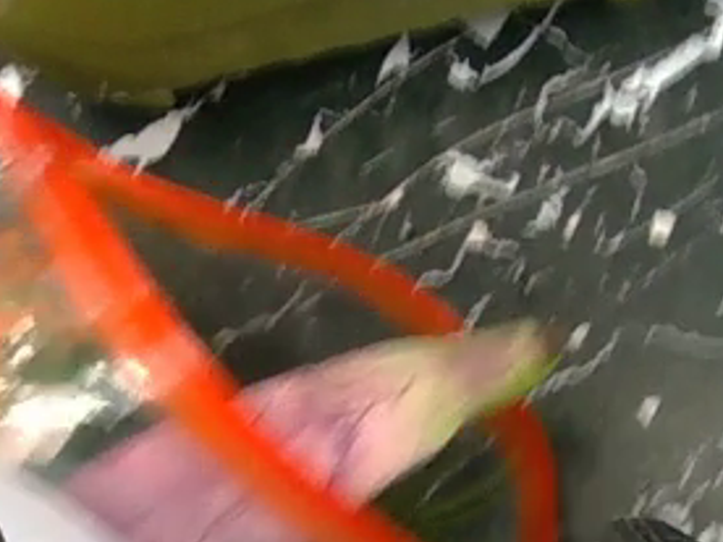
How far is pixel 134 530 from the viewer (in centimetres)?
18.2

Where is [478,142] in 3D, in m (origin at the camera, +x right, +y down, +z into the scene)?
(0.032, -0.035, 0.323)

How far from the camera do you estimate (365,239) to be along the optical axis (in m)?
0.325

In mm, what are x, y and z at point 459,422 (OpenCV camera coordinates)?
(16, 26, 189)

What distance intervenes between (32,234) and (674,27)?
197 millimetres

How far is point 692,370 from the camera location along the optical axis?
29.2 centimetres

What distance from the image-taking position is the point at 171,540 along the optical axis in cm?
18.2

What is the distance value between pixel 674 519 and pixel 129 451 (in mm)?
162

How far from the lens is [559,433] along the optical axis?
0.297 m

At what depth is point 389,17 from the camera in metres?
0.298

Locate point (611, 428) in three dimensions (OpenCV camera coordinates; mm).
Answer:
(65, 41, 294)

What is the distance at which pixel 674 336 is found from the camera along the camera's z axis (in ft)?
0.970

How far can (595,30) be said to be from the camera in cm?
32.2

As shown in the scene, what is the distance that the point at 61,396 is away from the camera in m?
0.177

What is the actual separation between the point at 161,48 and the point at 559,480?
0.150 m
